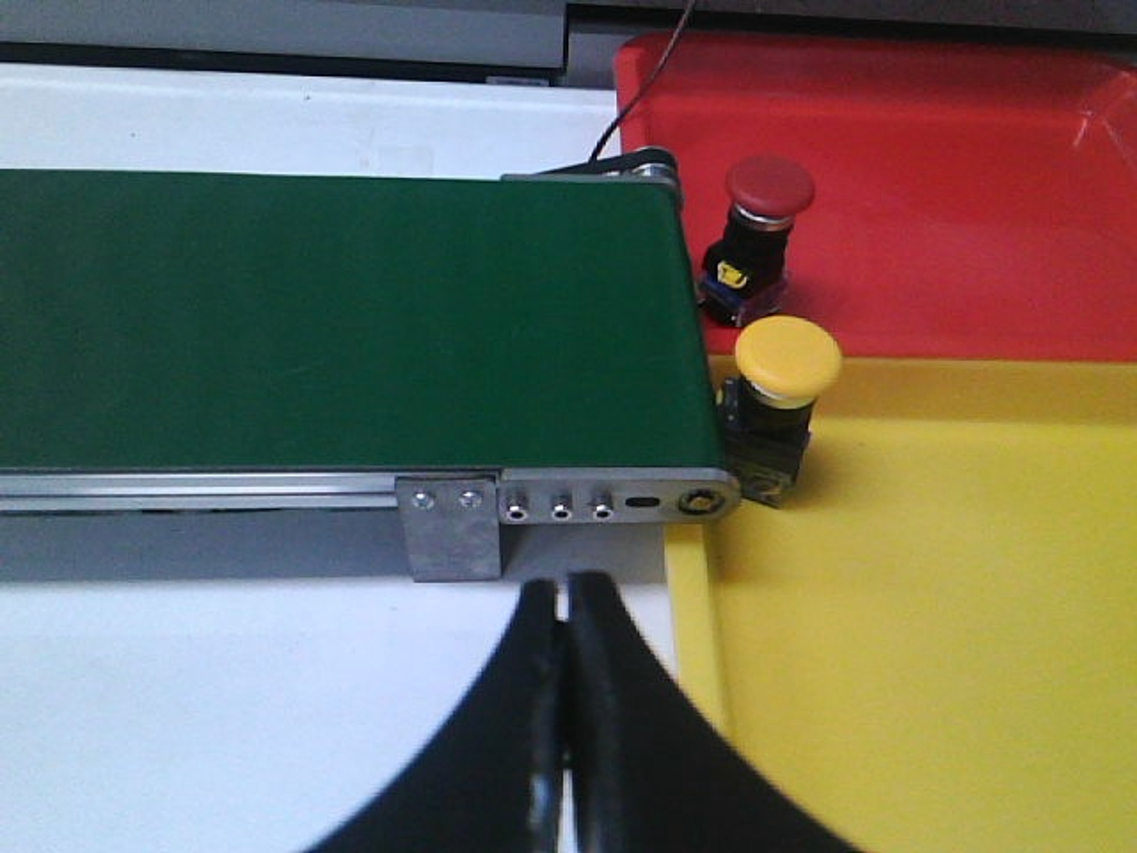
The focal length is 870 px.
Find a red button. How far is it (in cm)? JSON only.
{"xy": [768, 185], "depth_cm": 37.0}
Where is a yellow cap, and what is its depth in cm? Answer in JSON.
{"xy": [787, 356], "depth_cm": 31.1}
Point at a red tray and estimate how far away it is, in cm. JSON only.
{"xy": [969, 230], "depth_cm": 48.3}
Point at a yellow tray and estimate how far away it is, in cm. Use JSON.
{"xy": [910, 640], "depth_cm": 32.8}
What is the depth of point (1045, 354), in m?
0.381
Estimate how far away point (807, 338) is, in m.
0.317
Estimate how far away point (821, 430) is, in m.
0.388
